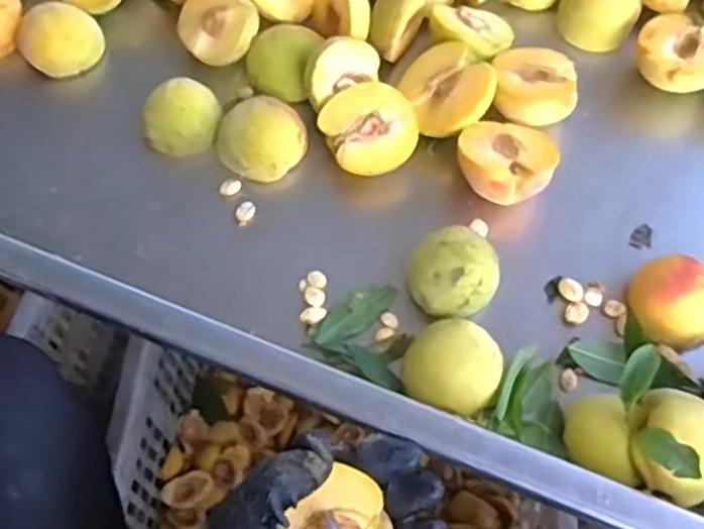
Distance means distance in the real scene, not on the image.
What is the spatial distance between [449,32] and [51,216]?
0.311 metres

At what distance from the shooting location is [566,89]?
524 millimetres

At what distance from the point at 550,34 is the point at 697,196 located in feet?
0.572

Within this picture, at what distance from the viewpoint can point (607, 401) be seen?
428 millimetres

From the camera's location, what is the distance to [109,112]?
22.16 inches

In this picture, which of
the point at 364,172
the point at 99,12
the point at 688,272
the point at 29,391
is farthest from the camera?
the point at 99,12

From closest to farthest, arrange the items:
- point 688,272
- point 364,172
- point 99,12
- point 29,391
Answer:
point 29,391 → point 688,272 → point 364,172 → point 99,12

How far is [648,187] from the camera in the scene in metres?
0.533

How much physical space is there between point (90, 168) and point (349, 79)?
19.5 centimetres

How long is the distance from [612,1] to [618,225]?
0.184m

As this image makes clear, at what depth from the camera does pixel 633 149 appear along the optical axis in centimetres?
55.2

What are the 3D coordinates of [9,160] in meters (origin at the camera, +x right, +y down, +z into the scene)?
(-0.246, -0.075, 0.532)

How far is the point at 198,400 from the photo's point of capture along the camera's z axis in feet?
2.486

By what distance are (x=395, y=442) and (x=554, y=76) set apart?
0.295 m

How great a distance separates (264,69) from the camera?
546 mm

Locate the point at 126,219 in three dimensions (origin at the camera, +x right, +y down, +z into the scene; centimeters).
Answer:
(-15.5, -3.1, 51.0)

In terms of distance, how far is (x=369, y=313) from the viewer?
0.480 meters

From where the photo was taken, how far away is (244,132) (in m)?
0.503

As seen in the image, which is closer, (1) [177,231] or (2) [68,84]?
(1) [177,231]

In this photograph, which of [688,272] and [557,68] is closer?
[688,272]

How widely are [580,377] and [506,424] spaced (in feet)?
0.199

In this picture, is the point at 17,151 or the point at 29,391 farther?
the point at 17,151

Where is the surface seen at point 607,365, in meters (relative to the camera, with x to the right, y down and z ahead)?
(0.158, 0.063, 0.458)
